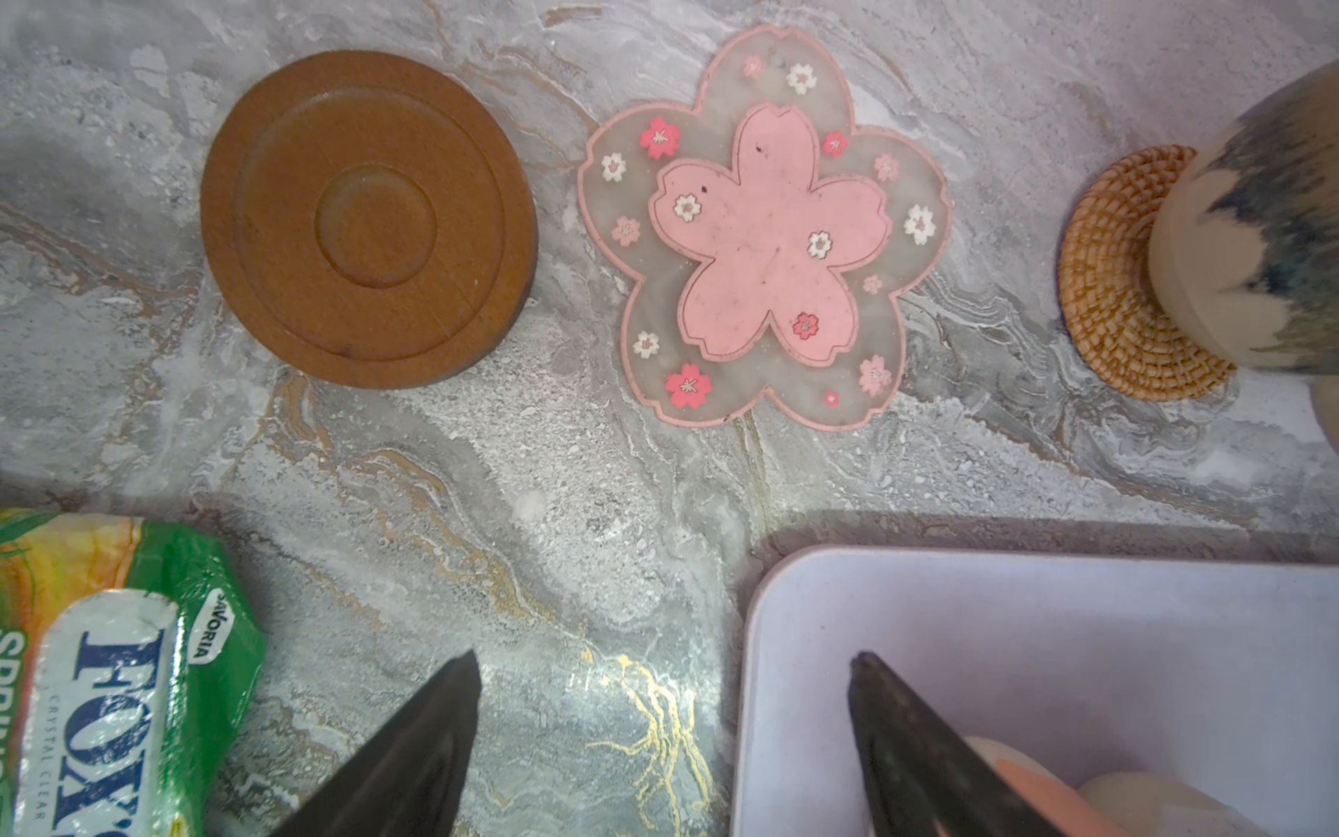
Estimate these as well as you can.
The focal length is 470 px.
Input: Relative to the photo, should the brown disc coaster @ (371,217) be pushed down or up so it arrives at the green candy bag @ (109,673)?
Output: down
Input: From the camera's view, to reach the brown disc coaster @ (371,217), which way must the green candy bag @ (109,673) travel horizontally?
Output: right
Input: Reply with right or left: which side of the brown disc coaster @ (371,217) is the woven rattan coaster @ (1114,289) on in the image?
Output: right
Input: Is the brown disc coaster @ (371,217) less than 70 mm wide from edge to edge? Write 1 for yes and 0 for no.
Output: 0
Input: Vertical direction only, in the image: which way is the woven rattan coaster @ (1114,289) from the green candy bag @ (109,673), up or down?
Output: up
